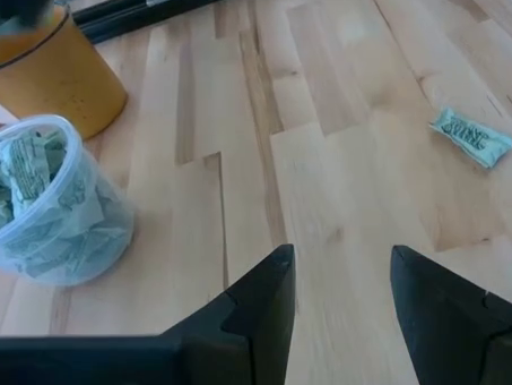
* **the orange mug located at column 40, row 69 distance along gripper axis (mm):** 226
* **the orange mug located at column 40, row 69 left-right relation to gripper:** left
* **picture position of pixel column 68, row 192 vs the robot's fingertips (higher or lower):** higher
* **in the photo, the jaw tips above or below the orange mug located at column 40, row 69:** below
